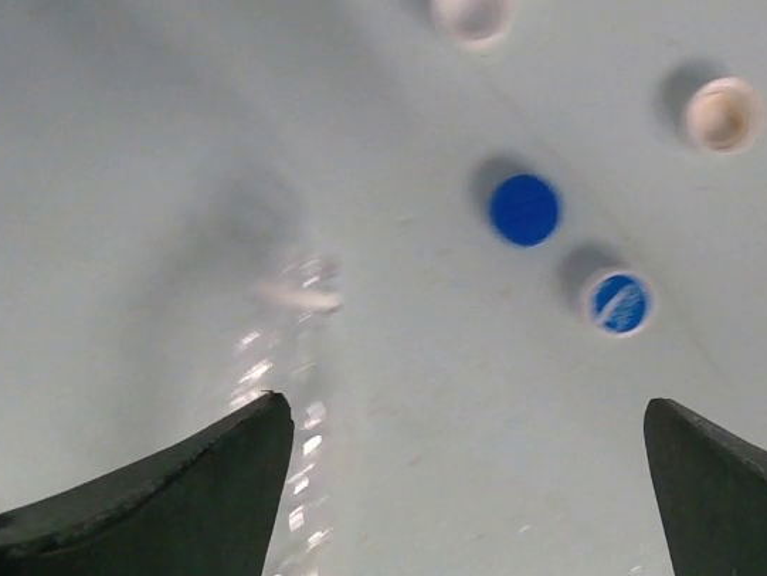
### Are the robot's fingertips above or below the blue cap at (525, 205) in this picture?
below

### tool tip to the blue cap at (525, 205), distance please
about 12.7 cm

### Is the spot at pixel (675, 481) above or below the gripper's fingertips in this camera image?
below

